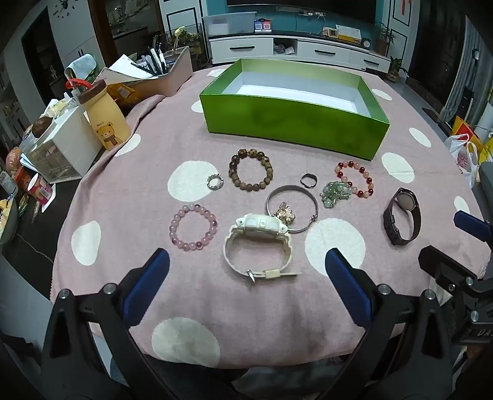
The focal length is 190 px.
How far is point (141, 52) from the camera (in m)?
2.325
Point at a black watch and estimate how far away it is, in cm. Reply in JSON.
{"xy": [404, 198], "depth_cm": 18.5}
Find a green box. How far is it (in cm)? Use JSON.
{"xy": [310, 104], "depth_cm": 21.1}
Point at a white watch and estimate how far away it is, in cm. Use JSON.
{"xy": [257, 225], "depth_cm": 16.1}
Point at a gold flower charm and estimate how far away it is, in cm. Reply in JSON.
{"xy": [285, 214], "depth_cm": 19.5}
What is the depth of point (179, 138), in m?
0.301
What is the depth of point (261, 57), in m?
1.489
